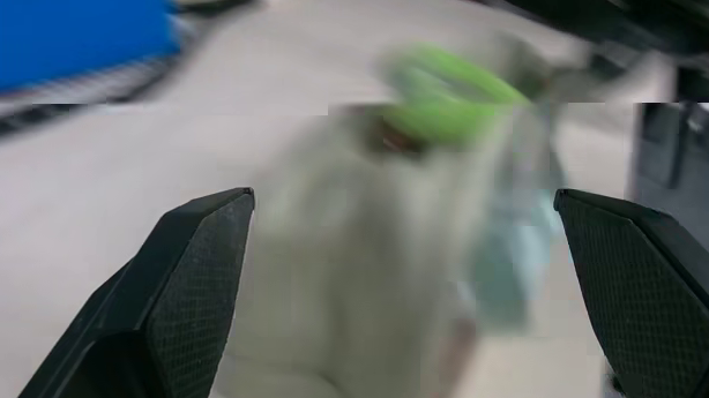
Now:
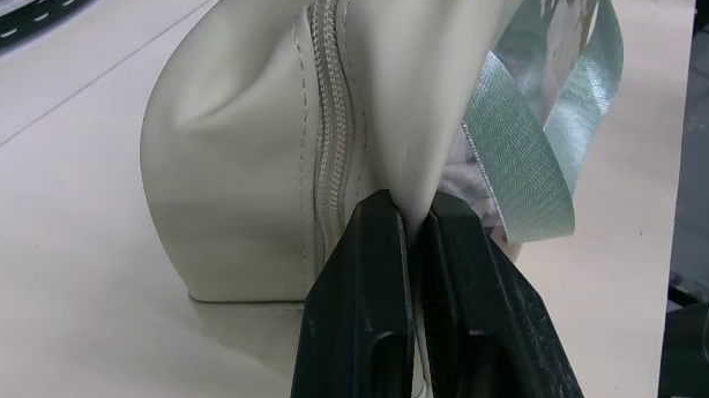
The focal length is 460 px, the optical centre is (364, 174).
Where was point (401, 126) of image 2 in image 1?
[424, 266]
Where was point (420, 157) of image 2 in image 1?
[435, 288]
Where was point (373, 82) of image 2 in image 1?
[408, 236]
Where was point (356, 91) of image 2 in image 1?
[395, 238]
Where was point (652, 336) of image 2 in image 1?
out of view
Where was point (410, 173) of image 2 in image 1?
[427, 297]
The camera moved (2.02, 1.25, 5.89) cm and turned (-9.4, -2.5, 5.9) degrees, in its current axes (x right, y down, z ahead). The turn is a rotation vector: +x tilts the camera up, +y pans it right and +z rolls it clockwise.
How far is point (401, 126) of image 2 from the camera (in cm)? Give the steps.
In image 1: (424, 266)
Lens distortion: small
Corrected for the turn = (424, 266) rotated by (9.4, 2.5, -5.9) degrees = (449, 182)
Parallax in y = 182 − 126 = 56 px
Pixels from centre = 182 − 174 = 8 px
Depth = (focal length × move down − pixels from centre × move ahead) ÷ parallax = (460 × 1.25 − 8 × 5.89) ÷ 56 = (575 − 47.12) ÷ 56 = 527.88 ÷ 56 = 9.4 cm
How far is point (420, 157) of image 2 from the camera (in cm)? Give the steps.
In image 1: (435, 288)
Lens distortion: small
Corrected for the turn = (435, 288) rotated by (9.4, 2.5, -5.9) degrees = (461, 202)
Parallax in y = 202 − 157 = 45 px
Pixels from centre = 202 − 174 = 28 px
Depth = (focal length × move down − pixels from centre × move ahead) ÷ parallax = (460 × 1.25 − 28 × 5.89) ÷ 45 = (575 − 164.92) ÷ 45 = 410.08 ÷ 45 = 9.1 cm
